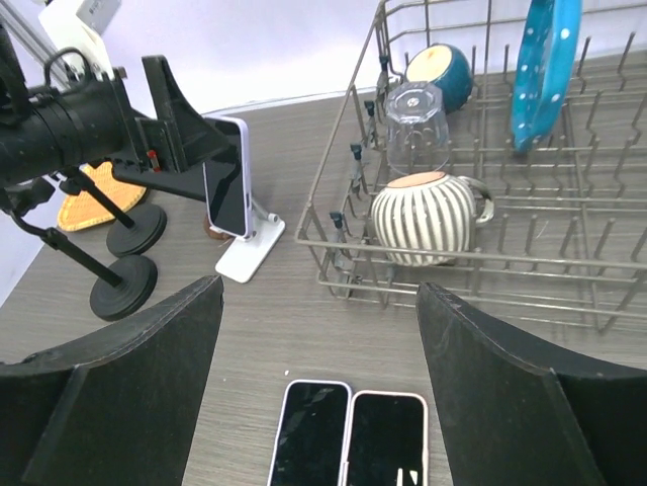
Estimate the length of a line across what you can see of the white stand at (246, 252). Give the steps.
Physical span ≈ 10.7 cm
Endpoints: (232, 279), (269, 213)
Apparent span = √((269 − 232)² + (279 − 213)²) = 76 px
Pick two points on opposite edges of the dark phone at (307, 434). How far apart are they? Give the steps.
Physical span ≈ 6.8 cm
Endpoints: (279, 431), (344, 439)
Apparent span = √((344 − 279)² + (439 − 431)²) = 65 px
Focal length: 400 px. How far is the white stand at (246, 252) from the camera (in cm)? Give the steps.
Distance = focal length × physical span / apparent span = 400 × 10.7 / 76 = 56.3 cm
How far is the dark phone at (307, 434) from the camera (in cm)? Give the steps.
Distance = focal length × physical span / apparent span = 400 × 6.8 / 65 = 41.8 cm
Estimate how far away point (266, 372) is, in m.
0.460
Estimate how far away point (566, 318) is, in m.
0.391
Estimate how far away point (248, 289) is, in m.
0.539
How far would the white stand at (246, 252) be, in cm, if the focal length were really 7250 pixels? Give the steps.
Distance = focal length × physical span / apparent span = 7250 × 10.7 / 76 = 1020.7 cm
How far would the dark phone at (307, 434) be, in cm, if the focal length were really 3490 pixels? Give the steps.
Distance = focal length × physical span / apparent span = 3490 × 6.8 / 65 = 365.1 cm
